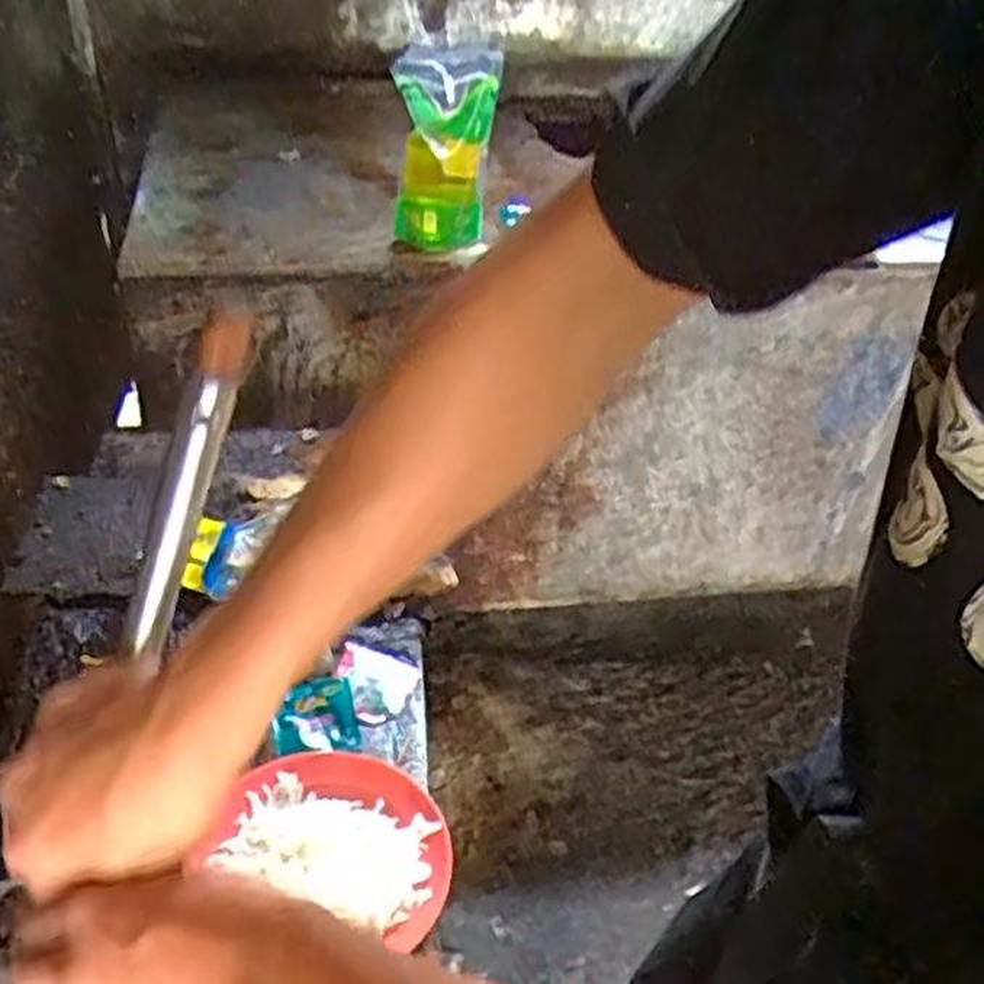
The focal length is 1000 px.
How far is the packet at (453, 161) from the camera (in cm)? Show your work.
Edge pixels: (447, 44), (447, 253)
True span ≈ 28.6 cm
Span in pixels = 253 − 44 = 209 px
Distance = focal length × true span ÷ span in pixels = 1000 × 28.6 ÷ 209 = 136.8 cm
